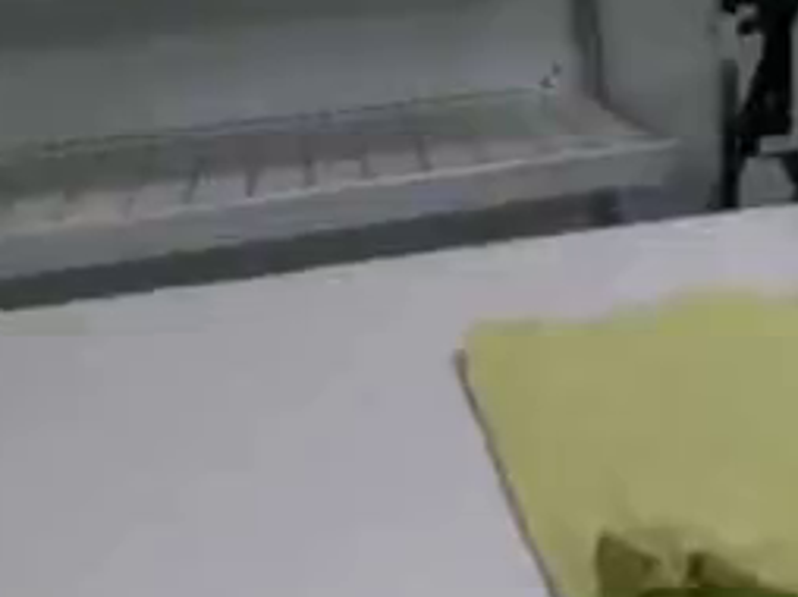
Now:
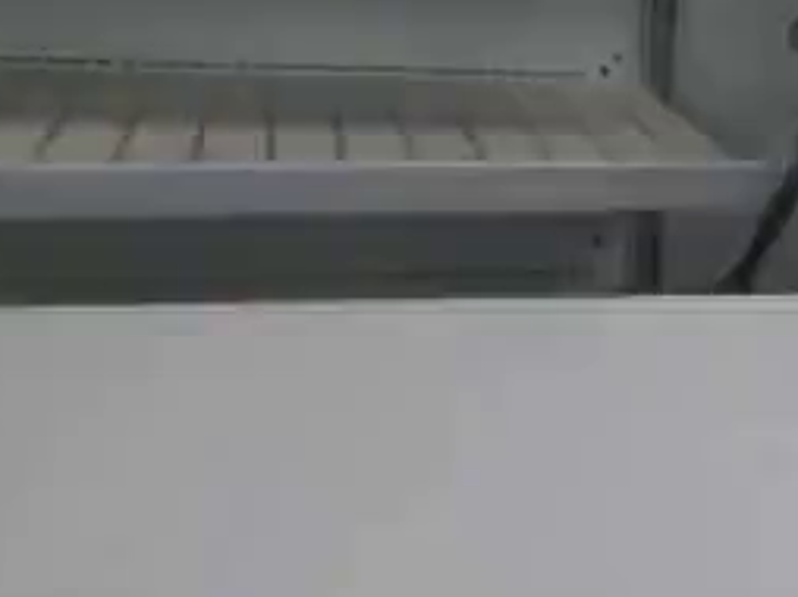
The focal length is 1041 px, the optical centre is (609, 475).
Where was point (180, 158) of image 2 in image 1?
[177, 205]
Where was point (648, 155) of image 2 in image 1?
[574, 148]
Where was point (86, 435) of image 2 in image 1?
[85, 370]
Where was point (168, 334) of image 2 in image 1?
[144, 307]
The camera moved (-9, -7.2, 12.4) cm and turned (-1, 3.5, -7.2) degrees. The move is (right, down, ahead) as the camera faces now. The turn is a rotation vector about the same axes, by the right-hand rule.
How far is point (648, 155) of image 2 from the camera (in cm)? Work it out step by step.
In image 1: (574, 148)
Lens distortion: small
Without the rotation = (574, 148) rotated by (1, -3.5, 7.2) degrees = (553, 121)
Disparity in x = 553 − 648 = -95 px
Pixels from centre = 553 − 609 = -56 px
Depth = (focal length × move right − pixels from centre × move ahead) / disparity = (1041 × (-9) − (-56) × 12.4) / (-95) = (-9369 − (-694.4)) / (-95) = -8674.6 / (-95) = 91.3 cm
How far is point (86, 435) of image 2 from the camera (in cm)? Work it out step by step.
In image 1: (85, 370)
Lens distortion: small
Without the rotation = (85, 370) rotated by (1, -3.5, 7.2) degrees = (21, 277)
Disparity in y = 277 − 435 = -158 px
Pixels from centre = 277 − 475 = -198 px
Depth = (focal length × move down − pixels from centre × move ahead) / disparity = (1041 × (-7.2) − (-198) × 12.4) / (-158) = (-7495.2 − (-2455.2)) / (-158) = -5040 / (-158) = 31.9 cm
